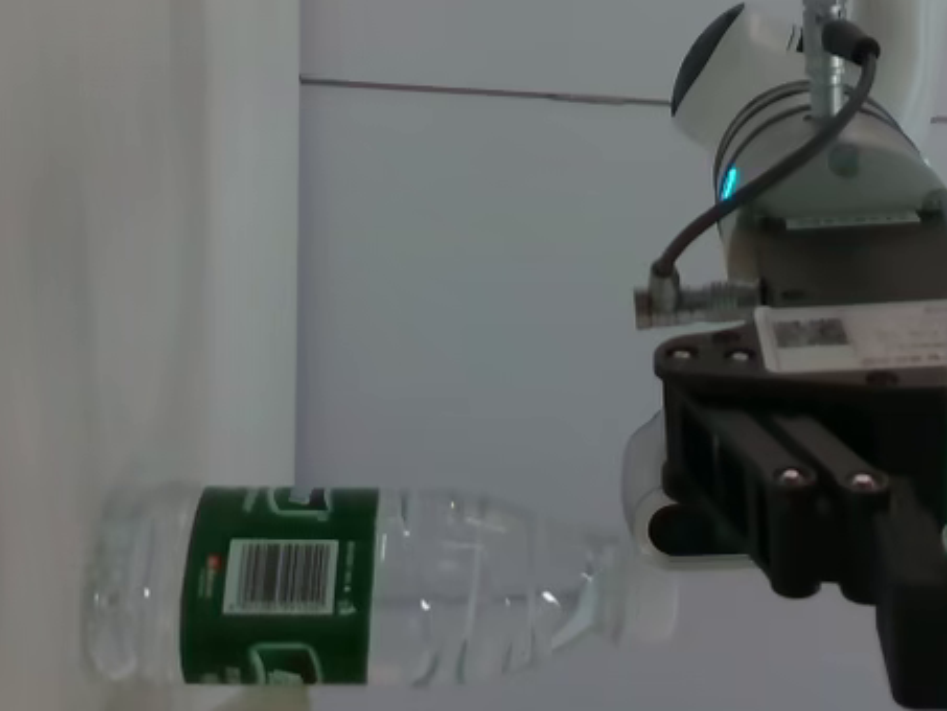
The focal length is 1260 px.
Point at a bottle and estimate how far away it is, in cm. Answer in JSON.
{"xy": [241, 586], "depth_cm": 37.1}
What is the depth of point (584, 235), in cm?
88.0
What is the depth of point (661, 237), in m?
0.884
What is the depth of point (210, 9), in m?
0.518
